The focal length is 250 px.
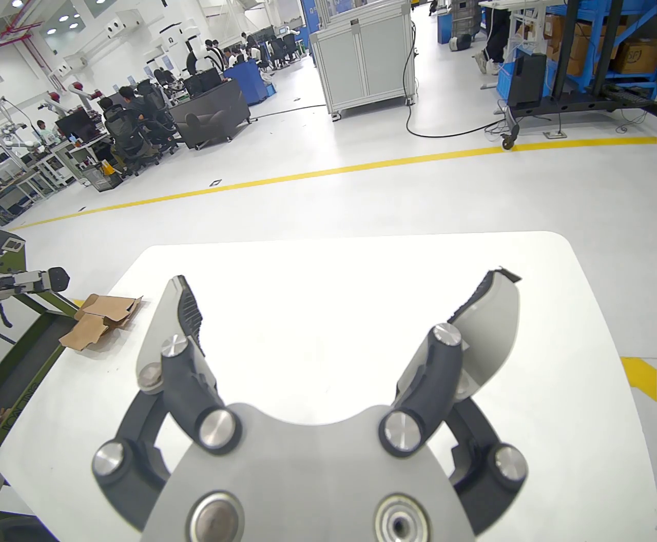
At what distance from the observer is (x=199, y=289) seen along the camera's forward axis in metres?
0.55

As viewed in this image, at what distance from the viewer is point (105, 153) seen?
326.8cm

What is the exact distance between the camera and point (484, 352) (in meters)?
0.07

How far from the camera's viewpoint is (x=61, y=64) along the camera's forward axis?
4.98m

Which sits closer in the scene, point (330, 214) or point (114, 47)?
point (330, 214)

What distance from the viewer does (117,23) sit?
4.52 meters

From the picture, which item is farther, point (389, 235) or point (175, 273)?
point (389, 235)

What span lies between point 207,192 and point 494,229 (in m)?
2.44

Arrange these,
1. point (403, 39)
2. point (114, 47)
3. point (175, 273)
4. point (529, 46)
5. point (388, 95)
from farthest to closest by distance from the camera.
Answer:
1. point (114, 47)
2. point (388, 95)
3. point (403, 39)
4. point (529, 46)
5. point (175, 273)

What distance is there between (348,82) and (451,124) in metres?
1.09

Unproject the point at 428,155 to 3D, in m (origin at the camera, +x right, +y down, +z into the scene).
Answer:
(0.820, -0.765, 1.810)

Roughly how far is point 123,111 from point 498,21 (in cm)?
446.1

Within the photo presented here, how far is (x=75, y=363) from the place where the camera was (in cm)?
50.5

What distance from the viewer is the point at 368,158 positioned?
202.0cm

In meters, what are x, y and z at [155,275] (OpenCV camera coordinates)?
(-0.431, 0.050, 0.637)

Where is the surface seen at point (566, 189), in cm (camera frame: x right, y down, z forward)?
(132.9, -35.8, 120.3)

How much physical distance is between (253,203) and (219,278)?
1.61m

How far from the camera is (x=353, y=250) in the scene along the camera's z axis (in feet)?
1.62

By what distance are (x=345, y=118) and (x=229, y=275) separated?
2.82 m

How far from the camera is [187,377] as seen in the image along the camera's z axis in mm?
70

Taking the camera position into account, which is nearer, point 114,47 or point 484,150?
point 484,150

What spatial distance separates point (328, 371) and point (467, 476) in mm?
307

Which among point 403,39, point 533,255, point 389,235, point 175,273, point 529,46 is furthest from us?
point 403,39
